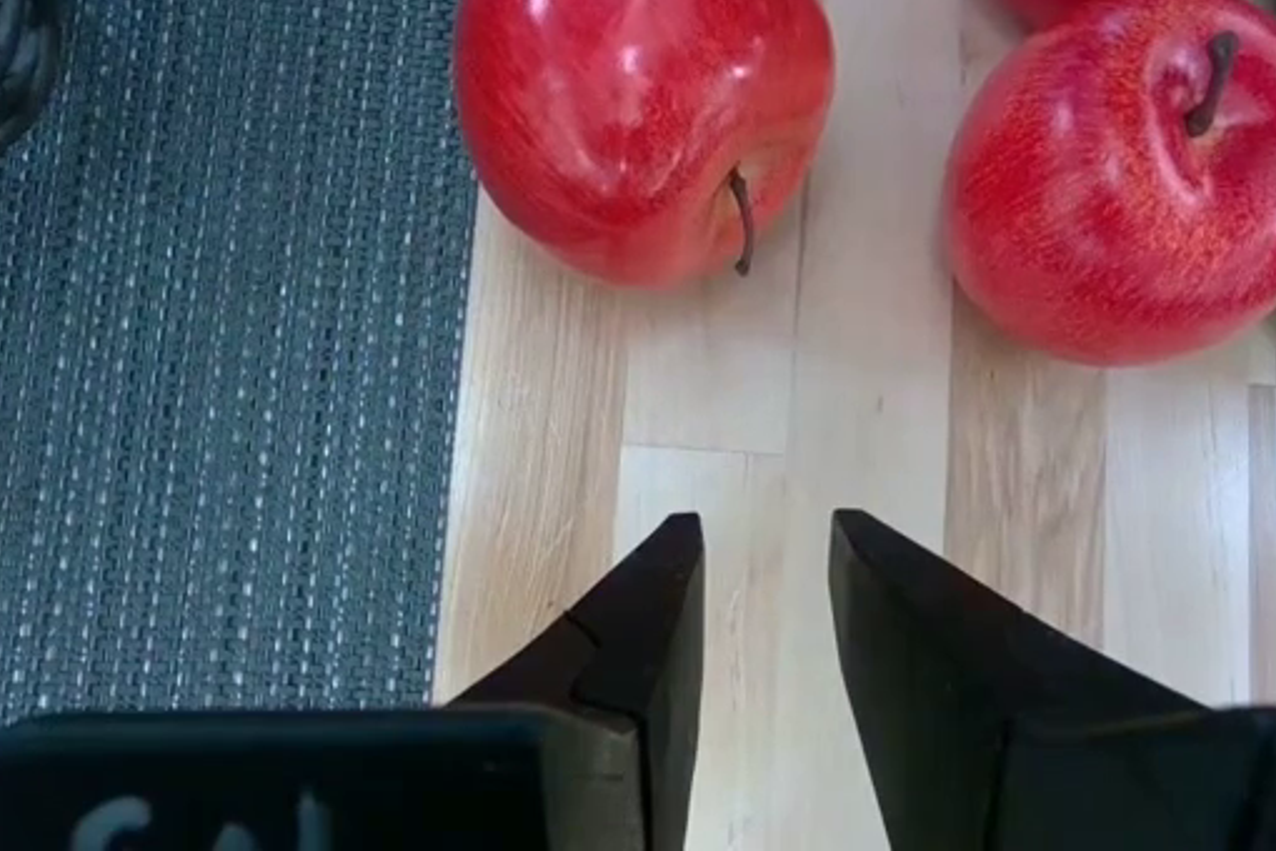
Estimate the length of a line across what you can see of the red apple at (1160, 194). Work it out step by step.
True size ≈ 7.6 cm
Opposite edges: (1017, 51), (1272, 306)
Apparent size = √((1272 - 1017)² + (306 - 51)²) = 361 px
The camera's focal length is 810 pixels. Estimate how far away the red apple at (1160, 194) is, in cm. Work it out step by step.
Distance = focal length · true size / apparent size = 810 · 7.6 / 361 = 17.1 cm
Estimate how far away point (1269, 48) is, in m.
0.162
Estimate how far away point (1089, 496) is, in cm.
22.3
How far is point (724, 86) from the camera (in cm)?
15.5
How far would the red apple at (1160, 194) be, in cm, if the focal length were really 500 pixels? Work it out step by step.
Distance = focal length · true size / apparent size = 500 · 7.6 / 361 = 10.5 cm
